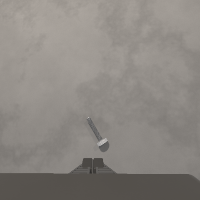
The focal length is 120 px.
> How far would I have to move to get from the point at 45,0 to the bolt at 100,139 in a straight line?
around 0.264 m
> Measure the point at 74,123 to the point at 186,71, straight line.
around 0.169 m
> What is the distance between the camera and the bolt at 100,139?
around 0.161 m
> the depth at the point at 186,71?
around 0.173 m
> What is the depth value of the point at 45,0?
around 0.224 m
> Is the point at 177,81 out past 0.08 m from the camera?
yes
> Depth reading at the point at 74,123?
around 0.179 m
> depth of the point at 135,18
around 0.196 m
